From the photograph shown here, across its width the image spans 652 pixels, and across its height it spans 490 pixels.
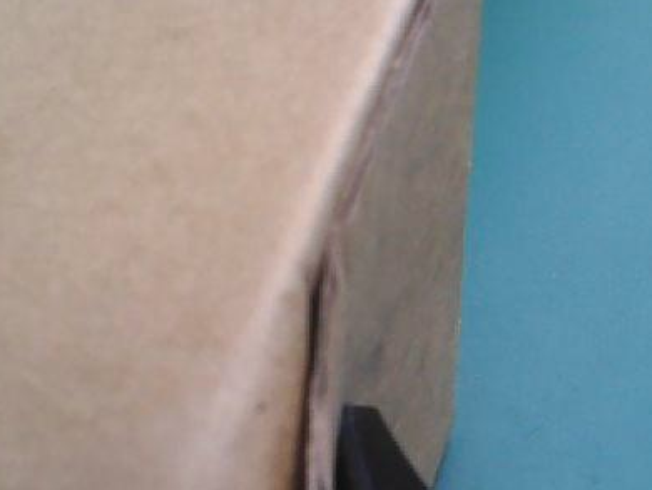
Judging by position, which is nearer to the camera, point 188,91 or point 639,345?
point 188,91

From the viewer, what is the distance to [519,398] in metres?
0.279

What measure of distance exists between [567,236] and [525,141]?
0.144 ft

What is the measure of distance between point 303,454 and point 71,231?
0.031 meters

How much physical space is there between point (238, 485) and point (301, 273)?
20 mm

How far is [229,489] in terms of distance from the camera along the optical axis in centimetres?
6.7

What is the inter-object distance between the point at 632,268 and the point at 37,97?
254 millimetres

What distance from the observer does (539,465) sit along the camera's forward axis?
0.269 metres

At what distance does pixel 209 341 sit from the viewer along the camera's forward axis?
7.1 centimetres

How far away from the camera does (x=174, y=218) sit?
0.077 meters

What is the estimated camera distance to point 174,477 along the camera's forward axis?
65 millimetres

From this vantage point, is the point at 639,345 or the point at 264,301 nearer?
the point at 264,301

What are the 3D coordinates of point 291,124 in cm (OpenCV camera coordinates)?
(-0.3, -1.2, 8.4)

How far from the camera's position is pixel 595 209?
12.17 inches

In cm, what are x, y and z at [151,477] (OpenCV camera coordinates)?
(-1.4, 1.8, 6.5)

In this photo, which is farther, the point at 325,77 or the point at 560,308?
the point at 560,308

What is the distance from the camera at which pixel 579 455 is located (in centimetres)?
26.9

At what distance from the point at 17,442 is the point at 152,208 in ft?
0.080

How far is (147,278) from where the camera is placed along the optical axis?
0.074 metres

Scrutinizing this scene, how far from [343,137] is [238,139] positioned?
0.035 ft

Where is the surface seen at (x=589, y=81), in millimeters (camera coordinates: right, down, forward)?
(105, -65, 335)
